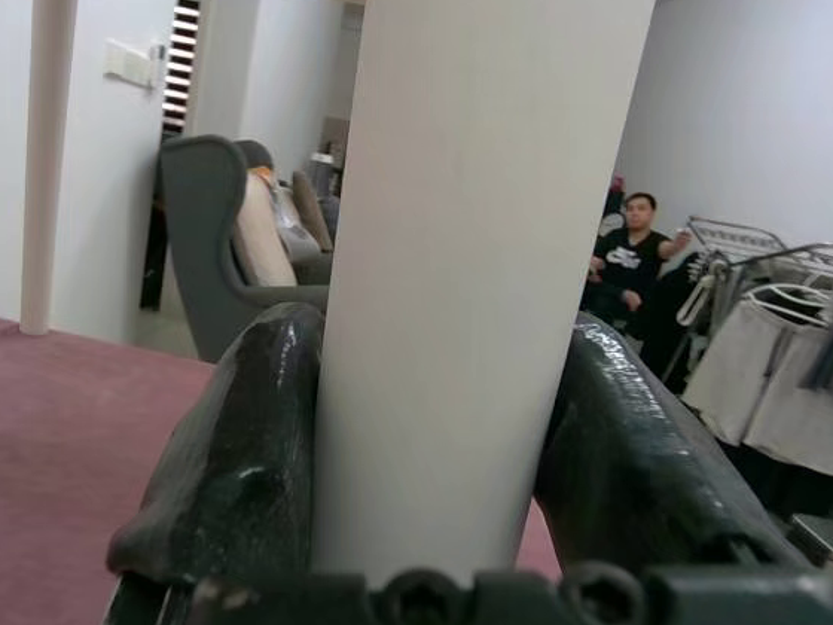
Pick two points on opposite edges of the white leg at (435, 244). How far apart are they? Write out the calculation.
Real size ≈ 2.9 cm
Edges: (339, 232), (587, 264)
Size in the image = √((587 - 339)² + (264 - 232)²) = 250 px
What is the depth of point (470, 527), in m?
0.075
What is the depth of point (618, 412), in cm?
6.5
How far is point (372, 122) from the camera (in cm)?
6.9
